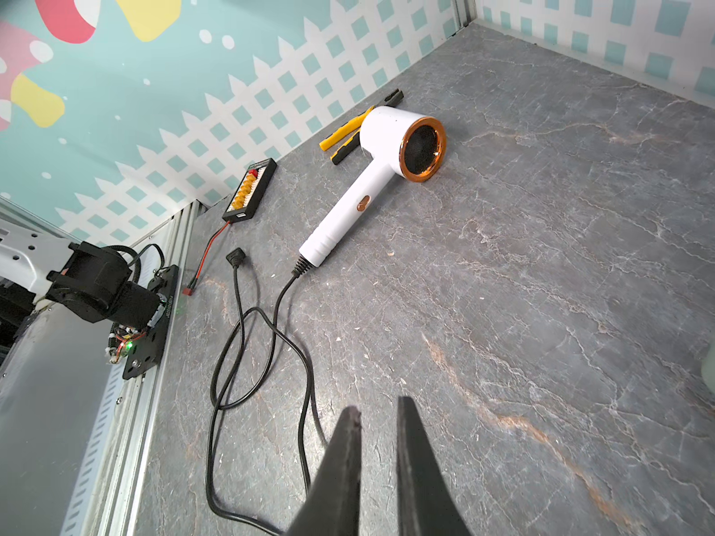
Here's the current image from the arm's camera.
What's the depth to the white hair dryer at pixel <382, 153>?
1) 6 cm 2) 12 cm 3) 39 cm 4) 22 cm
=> 3)
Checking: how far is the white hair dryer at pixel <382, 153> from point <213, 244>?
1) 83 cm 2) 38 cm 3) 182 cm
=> 2)
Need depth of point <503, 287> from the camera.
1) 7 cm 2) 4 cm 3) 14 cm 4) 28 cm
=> 4)
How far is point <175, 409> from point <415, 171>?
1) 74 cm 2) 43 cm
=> 2)
